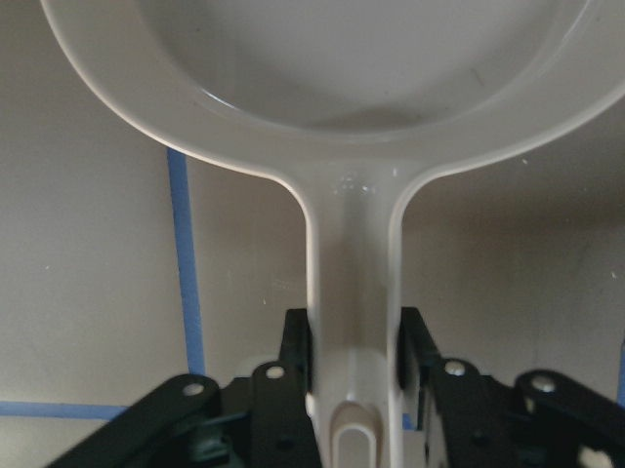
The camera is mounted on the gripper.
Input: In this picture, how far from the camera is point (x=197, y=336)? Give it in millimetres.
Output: 258 mm from the camera.
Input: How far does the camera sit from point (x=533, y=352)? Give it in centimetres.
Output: Estimated at 24.5 cm.
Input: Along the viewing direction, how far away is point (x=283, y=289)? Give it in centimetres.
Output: It's 24.8 cm away.
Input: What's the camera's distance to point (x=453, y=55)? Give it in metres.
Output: That's 0.187 m.
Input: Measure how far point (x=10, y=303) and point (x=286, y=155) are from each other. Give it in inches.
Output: About 8.2 in, straight-line.
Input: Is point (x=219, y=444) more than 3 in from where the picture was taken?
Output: yes
